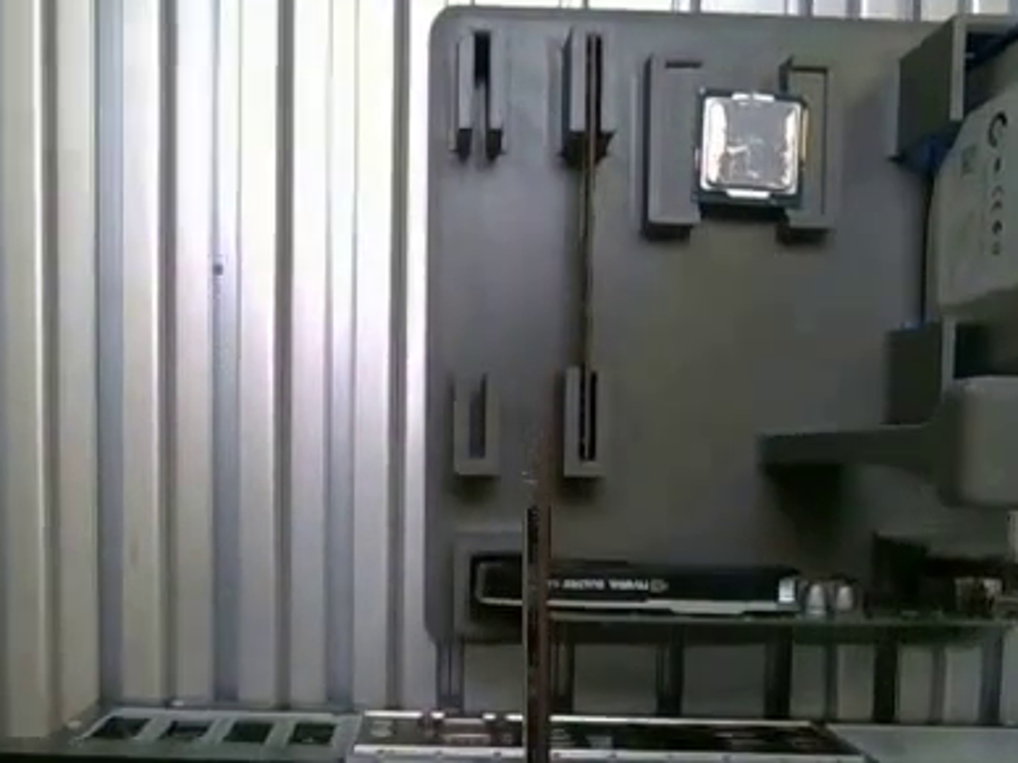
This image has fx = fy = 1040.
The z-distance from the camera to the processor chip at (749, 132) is 337 mm.
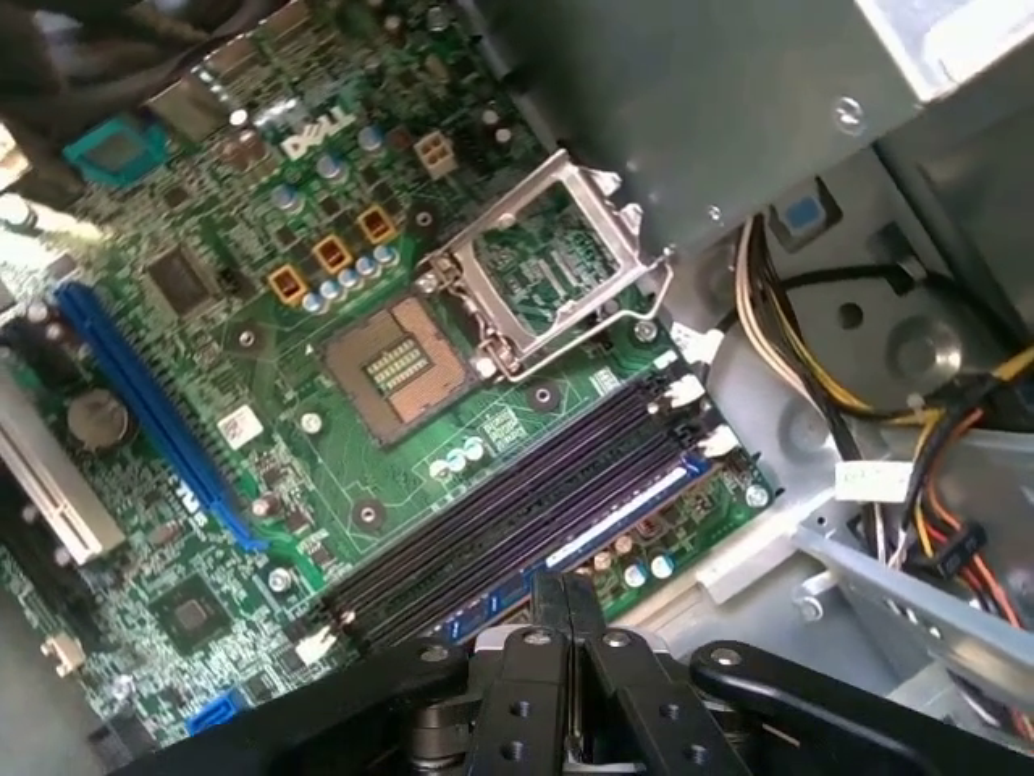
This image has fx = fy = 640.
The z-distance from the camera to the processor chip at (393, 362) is 224 mm.
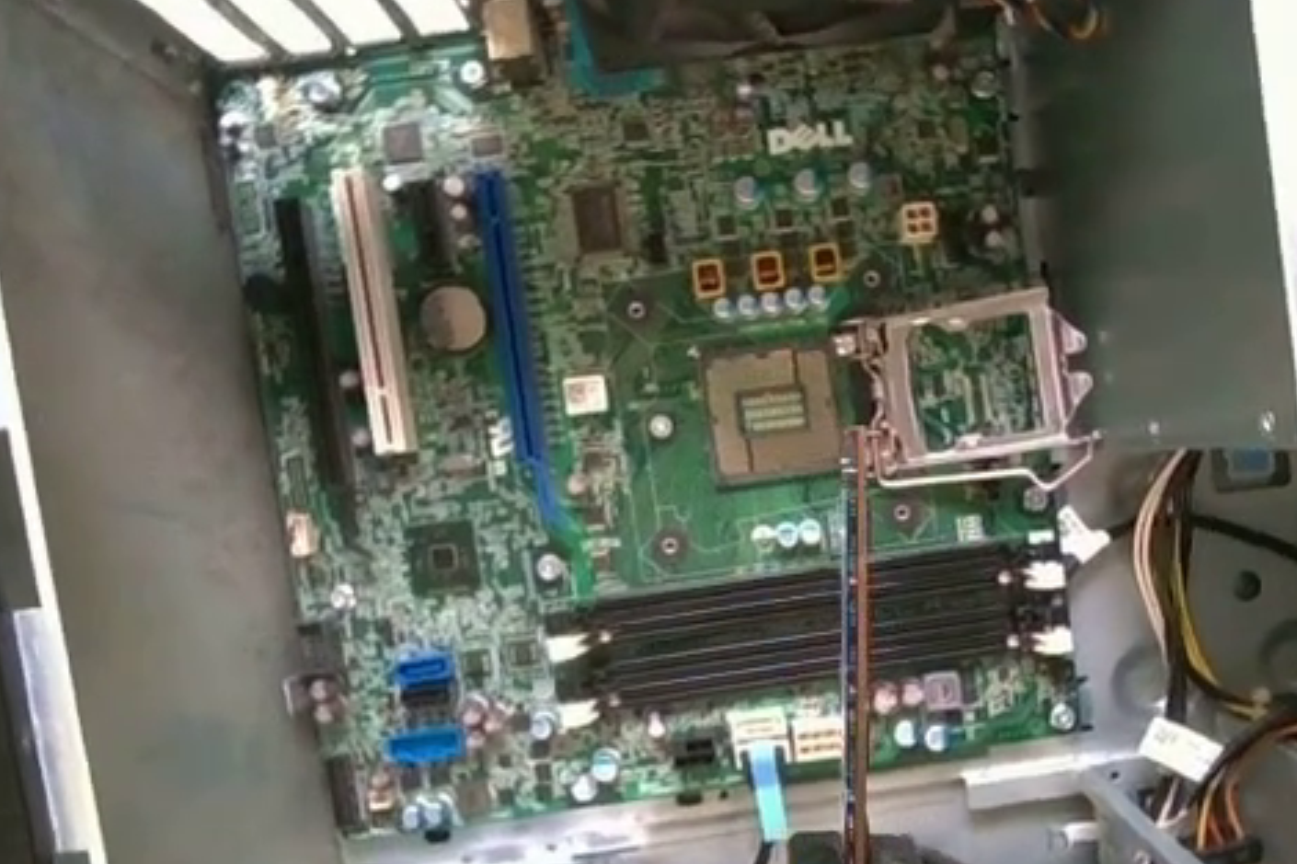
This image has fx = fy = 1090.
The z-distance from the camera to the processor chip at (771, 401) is 345 mm.
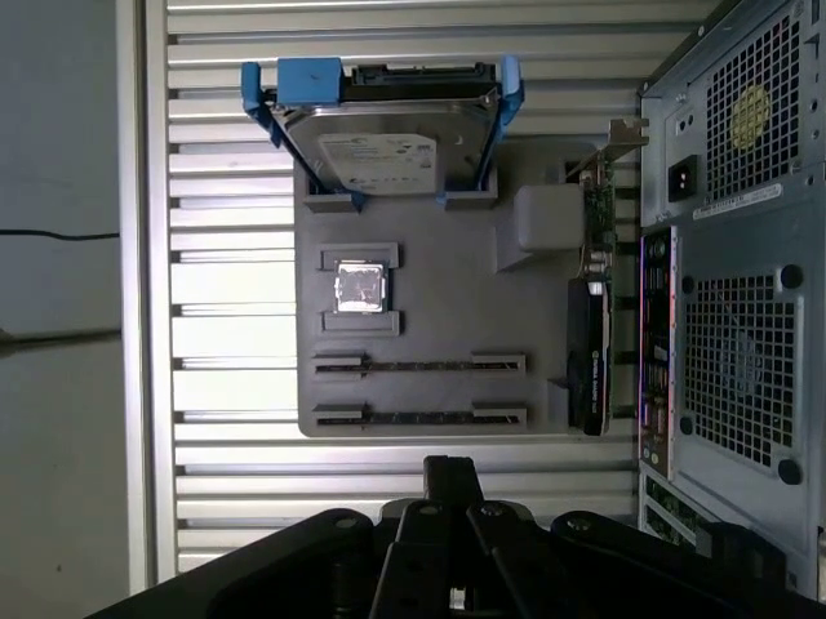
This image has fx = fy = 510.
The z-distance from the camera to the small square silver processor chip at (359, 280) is 349 mm.
